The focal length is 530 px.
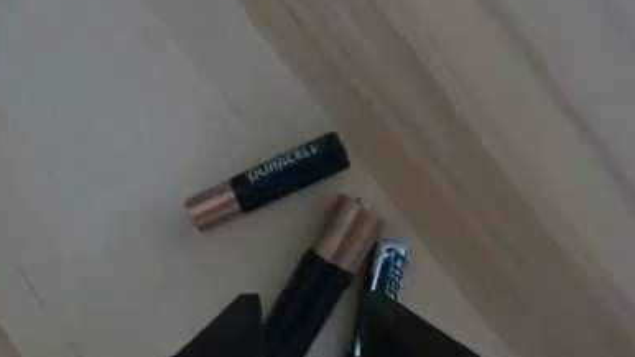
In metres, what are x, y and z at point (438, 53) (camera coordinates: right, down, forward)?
(0.031, -0.032, 0.148)

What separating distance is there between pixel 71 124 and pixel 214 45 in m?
0.04

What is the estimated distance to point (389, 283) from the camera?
144mm

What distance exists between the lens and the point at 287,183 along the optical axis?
13.8 cm

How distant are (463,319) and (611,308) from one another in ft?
0.13

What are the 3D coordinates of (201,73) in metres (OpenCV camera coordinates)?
(-0.031, -0.028, 0.144)

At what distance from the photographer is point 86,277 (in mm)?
143

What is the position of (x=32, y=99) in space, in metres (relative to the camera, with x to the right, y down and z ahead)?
(-0.078, -0.022, 0.141)

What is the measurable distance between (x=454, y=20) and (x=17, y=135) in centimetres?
12.1

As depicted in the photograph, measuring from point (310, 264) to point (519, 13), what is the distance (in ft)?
0.28

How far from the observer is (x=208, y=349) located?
7.4cm

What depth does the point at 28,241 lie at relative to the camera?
0.14 meters

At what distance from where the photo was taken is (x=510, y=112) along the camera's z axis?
14.9 centimetres

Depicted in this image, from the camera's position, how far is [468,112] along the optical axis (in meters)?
0.15

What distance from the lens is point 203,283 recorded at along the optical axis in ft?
0.47

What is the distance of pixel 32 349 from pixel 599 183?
163mm

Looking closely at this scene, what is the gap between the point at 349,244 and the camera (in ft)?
0.46
